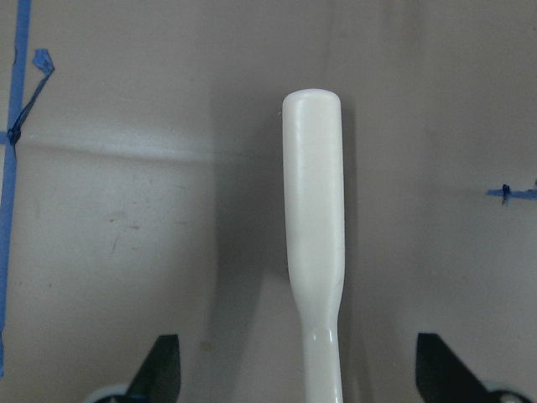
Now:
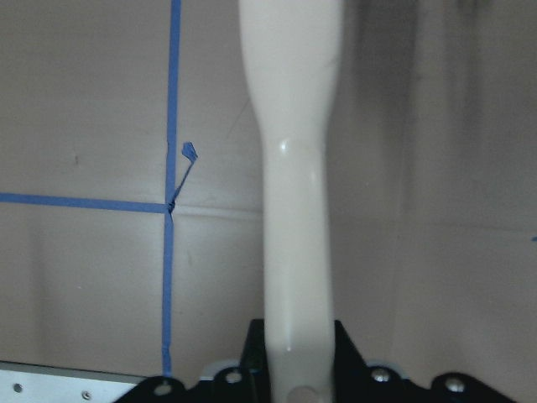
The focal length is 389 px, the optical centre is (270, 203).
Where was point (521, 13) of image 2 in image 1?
out of view
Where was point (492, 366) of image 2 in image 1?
hidden
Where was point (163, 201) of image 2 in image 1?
[4, 128]
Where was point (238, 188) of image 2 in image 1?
[108, 113]
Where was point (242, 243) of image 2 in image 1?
[110, 188]
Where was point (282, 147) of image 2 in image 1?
moved
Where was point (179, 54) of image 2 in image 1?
out of view
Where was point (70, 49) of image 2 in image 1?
out of view
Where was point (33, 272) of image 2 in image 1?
out of view
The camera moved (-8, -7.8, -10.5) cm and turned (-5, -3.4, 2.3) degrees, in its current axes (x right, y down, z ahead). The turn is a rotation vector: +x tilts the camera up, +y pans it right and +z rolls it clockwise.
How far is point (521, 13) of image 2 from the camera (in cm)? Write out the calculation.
Match in image 1: out of view, so can't triangulate
Depth ≈ 37.7 cm
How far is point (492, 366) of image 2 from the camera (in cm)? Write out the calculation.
Match in image 1: hidden, so can't triangulate
Depth ≈ 42.1 cm
